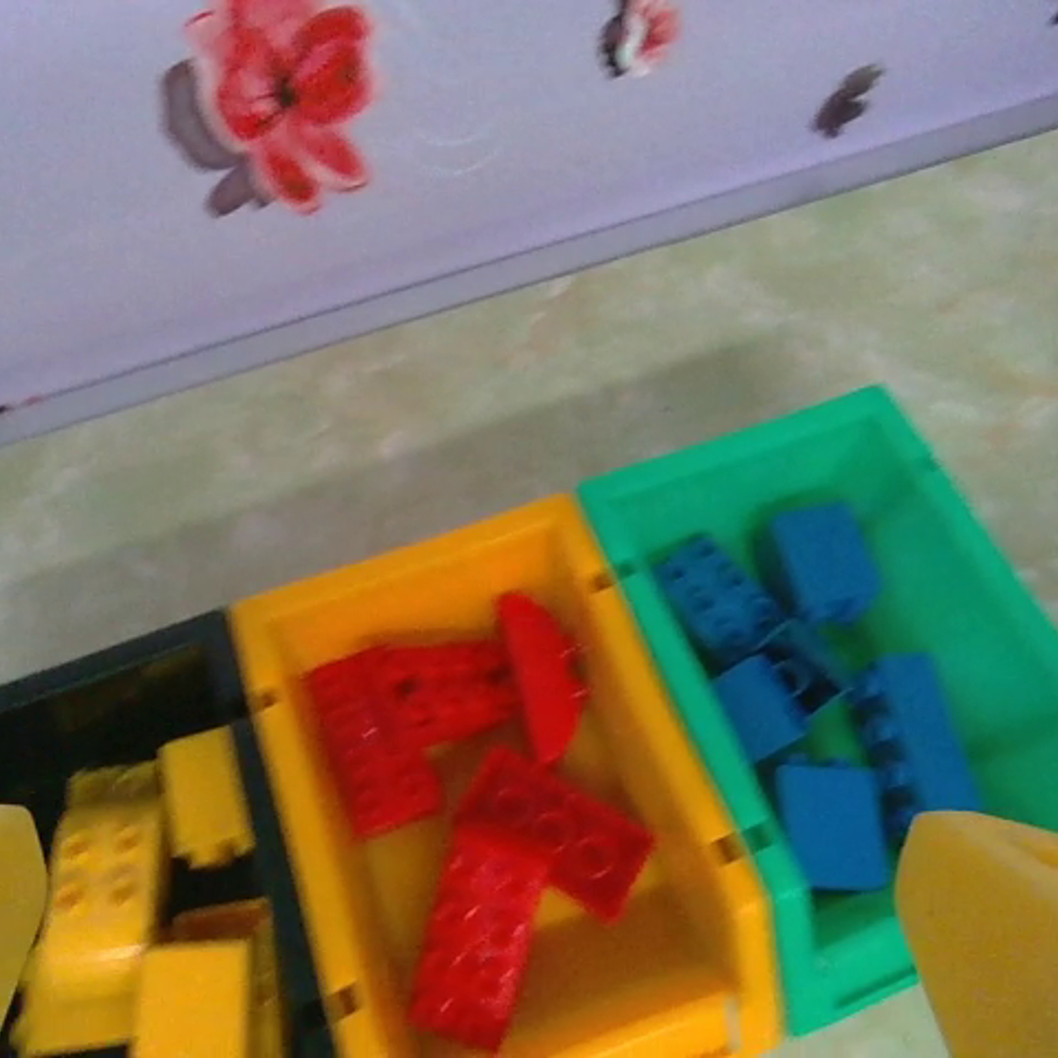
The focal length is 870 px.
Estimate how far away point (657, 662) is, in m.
0.269
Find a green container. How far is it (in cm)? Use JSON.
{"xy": [1054, 754], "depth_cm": 27.3}
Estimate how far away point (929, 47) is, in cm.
43.1
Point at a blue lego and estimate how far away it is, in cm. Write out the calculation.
Pixel: (827, 803)
Edges: (821, 766), (844, 891)
Size in the image = sqrt((844 - 821)^2 + (891 - 766)^2) = 127 px
Actual size ≈ 4.0 cm
Distance = focal length * actual size / size in the image = 870 * 4.0 / 127 = 27.4 cm
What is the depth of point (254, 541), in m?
0.380
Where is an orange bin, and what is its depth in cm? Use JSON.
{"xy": [671, 979], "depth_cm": 28.5}
